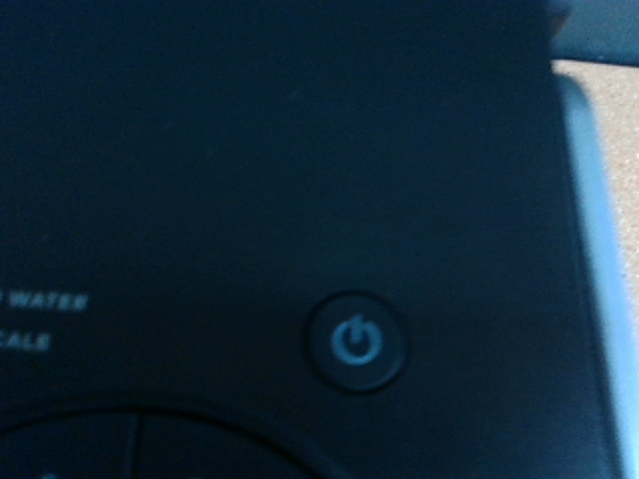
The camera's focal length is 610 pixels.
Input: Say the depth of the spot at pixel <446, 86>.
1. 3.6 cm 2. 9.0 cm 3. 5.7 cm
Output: 2
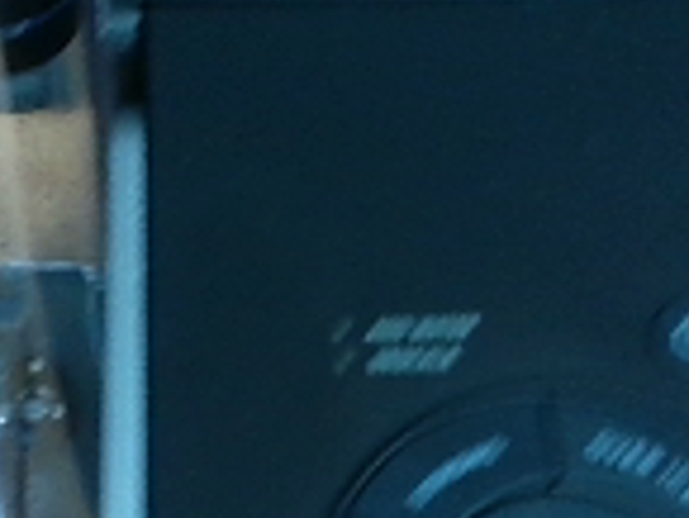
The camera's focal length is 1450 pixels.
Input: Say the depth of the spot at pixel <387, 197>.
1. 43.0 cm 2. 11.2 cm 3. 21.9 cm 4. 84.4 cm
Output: 3
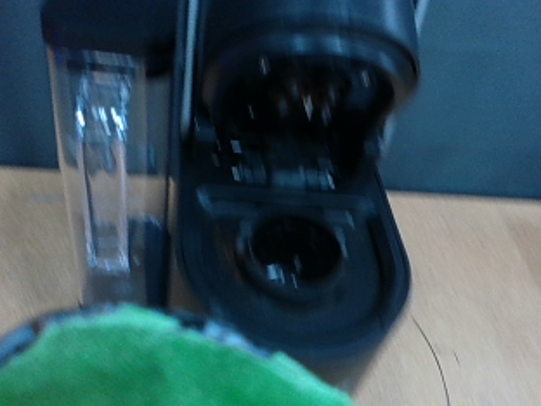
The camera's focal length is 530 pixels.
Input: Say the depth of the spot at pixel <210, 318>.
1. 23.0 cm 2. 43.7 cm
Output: 1
